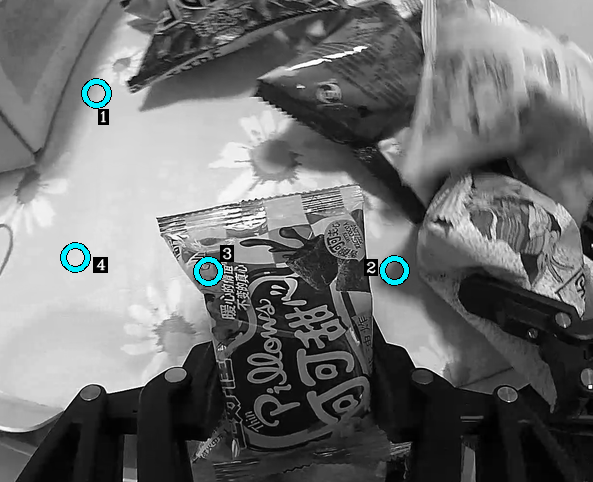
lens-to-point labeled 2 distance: 6.0 inches
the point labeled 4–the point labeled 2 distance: 6.7 inches
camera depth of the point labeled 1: 6.0 inches
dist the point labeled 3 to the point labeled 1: 6.6 inches
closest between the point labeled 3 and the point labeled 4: the point labeled 3
